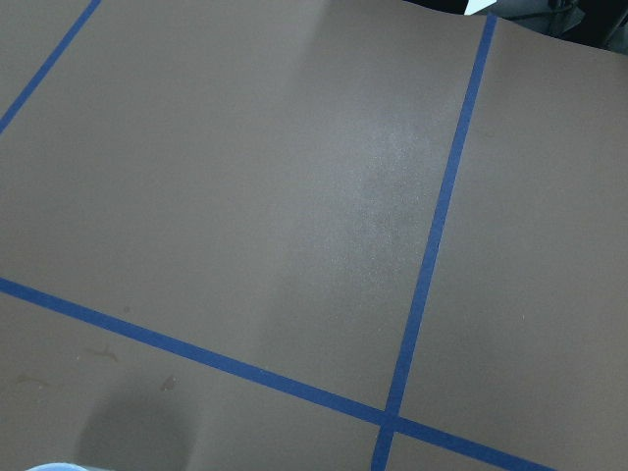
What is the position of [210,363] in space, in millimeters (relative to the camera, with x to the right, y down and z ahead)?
(-75, 94, 328)

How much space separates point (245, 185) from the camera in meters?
0.387

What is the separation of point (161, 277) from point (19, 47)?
0.297 metres

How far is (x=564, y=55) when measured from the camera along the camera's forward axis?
447mm

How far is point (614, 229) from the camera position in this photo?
0.372m

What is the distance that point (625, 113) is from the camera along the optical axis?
41.9 cm

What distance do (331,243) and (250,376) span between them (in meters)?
0.119

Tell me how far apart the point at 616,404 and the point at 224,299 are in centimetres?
29.2

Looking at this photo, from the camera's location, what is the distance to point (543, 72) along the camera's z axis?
438 millimetres

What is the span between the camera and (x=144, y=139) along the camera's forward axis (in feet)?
1.329

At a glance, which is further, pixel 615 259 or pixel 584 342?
pixel 615 259

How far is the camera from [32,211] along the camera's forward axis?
37.6 cm

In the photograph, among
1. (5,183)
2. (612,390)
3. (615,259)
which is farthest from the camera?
(5,183)

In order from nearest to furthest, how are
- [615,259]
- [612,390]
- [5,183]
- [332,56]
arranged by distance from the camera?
[612,390]
[615,259]
[5,183]
[332,56]

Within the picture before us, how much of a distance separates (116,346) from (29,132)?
22.0 cm

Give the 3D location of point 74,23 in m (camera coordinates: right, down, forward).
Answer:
(-0.246, -0.216, 0.463)

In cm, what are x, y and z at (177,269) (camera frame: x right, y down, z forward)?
(-10.8, 2.8, 35.6)

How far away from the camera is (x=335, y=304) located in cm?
34.5

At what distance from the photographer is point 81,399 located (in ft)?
1.040

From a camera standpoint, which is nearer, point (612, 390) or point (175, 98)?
point (612, 390)

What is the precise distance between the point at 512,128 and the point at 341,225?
0.186 meters

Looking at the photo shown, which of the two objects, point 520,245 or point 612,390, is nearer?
point 612,390

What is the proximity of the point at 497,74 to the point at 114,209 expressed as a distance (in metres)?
0.374
